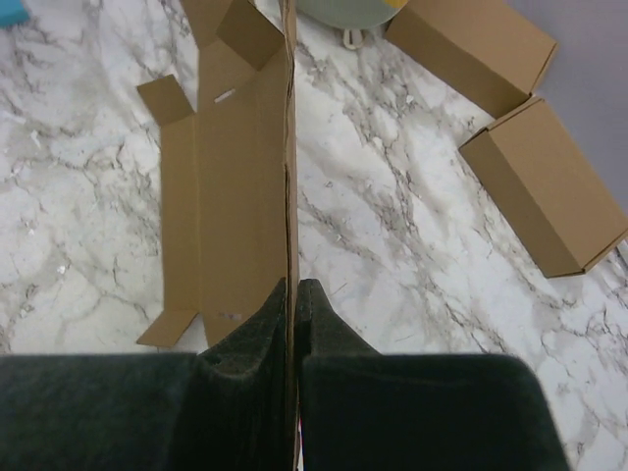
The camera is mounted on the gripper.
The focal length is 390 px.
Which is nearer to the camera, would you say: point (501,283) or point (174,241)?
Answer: point (174,241)
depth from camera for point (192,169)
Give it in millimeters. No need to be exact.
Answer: 344
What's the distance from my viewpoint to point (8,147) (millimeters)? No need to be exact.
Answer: 356
